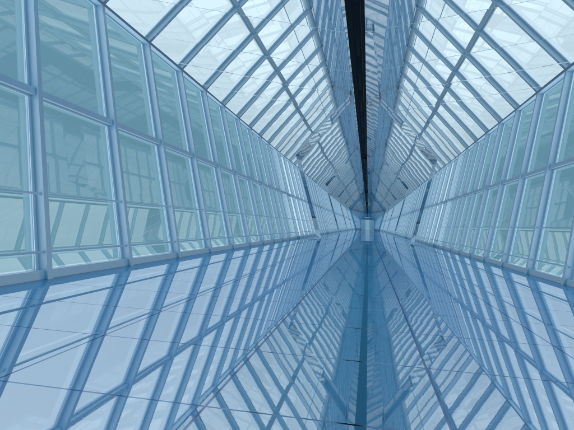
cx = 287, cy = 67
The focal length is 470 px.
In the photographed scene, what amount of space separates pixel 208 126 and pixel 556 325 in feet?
35.8

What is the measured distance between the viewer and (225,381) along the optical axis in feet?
7.67

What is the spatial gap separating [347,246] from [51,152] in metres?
31.6

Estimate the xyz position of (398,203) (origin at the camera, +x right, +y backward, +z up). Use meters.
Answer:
(14.20, -60.28, -17.33)

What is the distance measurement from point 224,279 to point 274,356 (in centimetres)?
373

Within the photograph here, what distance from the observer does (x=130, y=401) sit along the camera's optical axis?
2.02 meters

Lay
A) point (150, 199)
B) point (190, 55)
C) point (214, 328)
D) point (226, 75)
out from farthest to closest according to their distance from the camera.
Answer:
point (150, 199) > point (226, 75) > point (190, 55) > point (214, 328)

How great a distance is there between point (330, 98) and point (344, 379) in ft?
30.2

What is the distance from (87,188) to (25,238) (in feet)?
25.3

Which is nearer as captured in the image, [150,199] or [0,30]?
[150,199]

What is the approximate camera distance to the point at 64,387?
2.14m

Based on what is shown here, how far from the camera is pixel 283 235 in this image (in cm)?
3321

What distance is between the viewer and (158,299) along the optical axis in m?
4.51

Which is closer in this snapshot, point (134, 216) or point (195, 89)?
point (134, 216)

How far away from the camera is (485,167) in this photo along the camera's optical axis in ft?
96.4

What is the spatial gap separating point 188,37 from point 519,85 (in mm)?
8201

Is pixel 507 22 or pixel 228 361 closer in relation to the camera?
pixel 228 361

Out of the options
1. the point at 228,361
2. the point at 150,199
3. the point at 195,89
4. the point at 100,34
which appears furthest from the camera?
the point at 195,89

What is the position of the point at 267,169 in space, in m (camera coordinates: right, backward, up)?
(-0.90, -21.46, -4.62)

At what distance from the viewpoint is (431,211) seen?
78.6 ft

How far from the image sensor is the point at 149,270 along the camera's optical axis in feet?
22.2

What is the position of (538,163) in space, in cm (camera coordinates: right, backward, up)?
(1399, -2641, -534)

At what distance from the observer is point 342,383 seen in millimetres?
2390
